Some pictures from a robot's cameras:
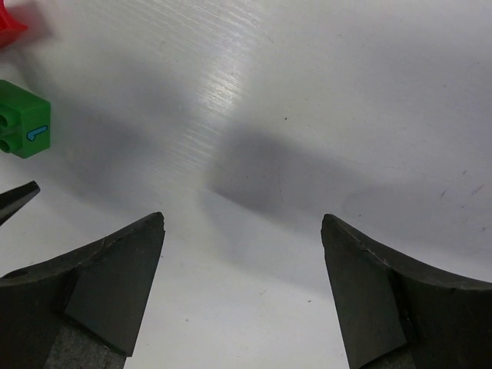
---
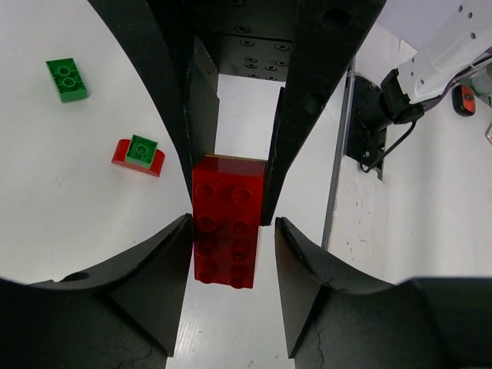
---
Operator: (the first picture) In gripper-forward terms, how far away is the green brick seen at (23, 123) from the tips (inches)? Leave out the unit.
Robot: 2
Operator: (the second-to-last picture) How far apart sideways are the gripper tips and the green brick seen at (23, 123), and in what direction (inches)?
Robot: 5 left
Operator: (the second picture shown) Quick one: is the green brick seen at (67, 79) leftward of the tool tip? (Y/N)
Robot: Y.
